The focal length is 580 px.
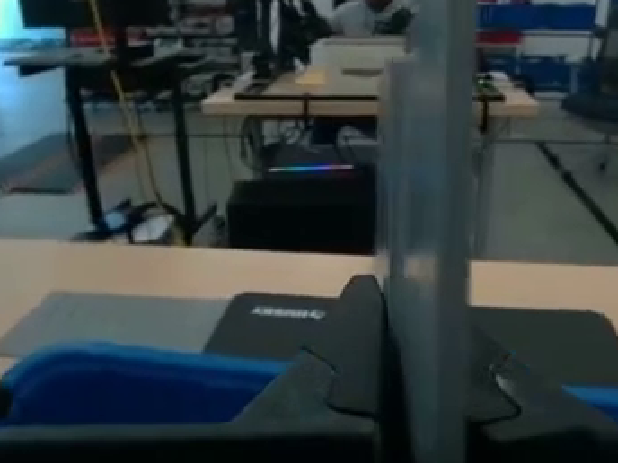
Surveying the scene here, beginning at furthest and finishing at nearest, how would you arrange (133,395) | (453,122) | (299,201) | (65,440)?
(299,201), (133,395), (453,122), (65,440)

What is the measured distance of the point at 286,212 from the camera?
5.985ft

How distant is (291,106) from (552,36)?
3546 mm

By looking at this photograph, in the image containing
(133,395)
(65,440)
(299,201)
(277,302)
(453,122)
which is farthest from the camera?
(299,201)

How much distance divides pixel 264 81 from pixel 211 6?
2.634 meters

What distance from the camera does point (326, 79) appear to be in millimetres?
2040

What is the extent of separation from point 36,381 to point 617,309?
79.2 centimetres

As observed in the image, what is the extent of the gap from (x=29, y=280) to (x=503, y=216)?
2624 mm

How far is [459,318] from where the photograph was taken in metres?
0.063

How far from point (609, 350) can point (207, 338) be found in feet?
1.795

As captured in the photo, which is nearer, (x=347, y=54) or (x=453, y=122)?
(x=453, y=122)

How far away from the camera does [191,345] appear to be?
0.813 m

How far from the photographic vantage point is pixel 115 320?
0.881 metres

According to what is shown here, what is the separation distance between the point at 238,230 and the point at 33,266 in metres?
0.835

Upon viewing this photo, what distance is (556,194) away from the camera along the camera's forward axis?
133.10 inches

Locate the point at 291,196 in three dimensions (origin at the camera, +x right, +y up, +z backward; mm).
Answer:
(-53, 117, -1889)

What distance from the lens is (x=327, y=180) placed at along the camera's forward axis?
2022 mm

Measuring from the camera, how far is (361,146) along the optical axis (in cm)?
237.0

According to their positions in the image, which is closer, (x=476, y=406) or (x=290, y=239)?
(x=476, y=406)

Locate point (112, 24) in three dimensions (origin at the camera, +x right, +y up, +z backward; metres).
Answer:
(-0.718, 0.761, -2.090)

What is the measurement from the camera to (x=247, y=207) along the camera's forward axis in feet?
5.968

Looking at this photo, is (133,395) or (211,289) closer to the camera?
(133,395)

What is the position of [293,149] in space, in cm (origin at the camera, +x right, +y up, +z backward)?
(-6.0, 33.9, -235.7)
